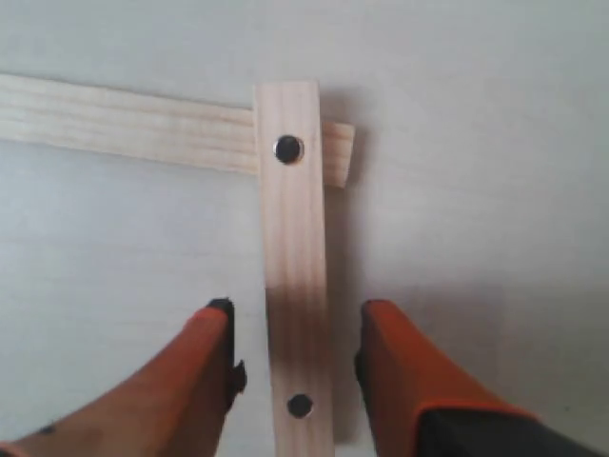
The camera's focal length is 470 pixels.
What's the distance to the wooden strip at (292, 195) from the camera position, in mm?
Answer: Approximately 119 mm
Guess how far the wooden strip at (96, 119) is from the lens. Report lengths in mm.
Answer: Approximately 128 mm
